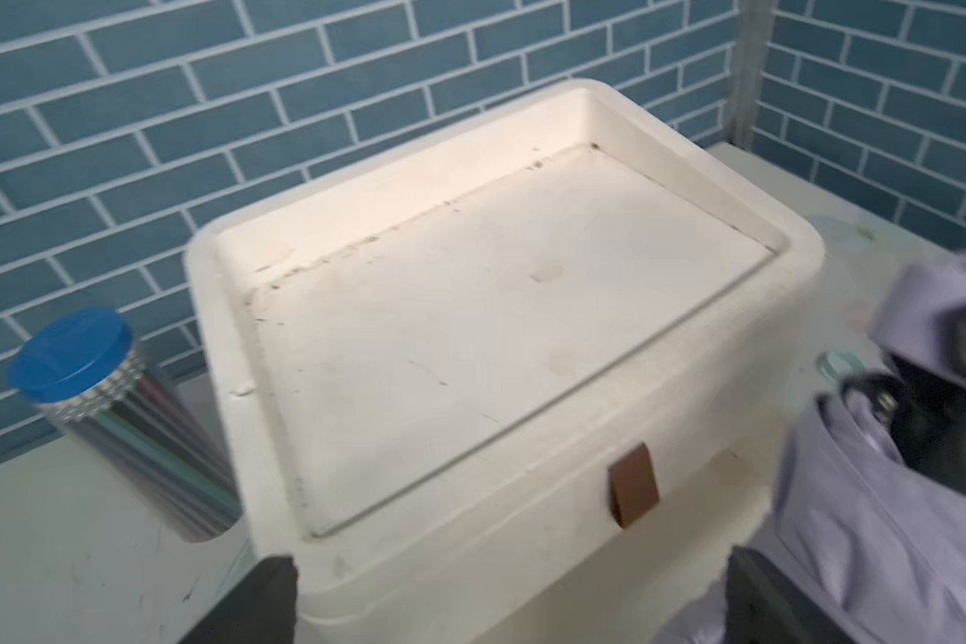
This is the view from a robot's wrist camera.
Question: Please say which way the blue lid must be moved horizontally for it to be centred in this photo. Answer in JSON.
Answer: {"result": "right"}

Question: Compared to the white box @ column 521, row 299, does the blue lid lie to the left or the right in this wrist-camera image? Answer in JSON.
Answer: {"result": "left"}

Question: Along the gripper's pointing axis, does a displacement of 500mm bring the fingertips beyond the plane level with the blue lid? Answer in JSON.
Answer: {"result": true}

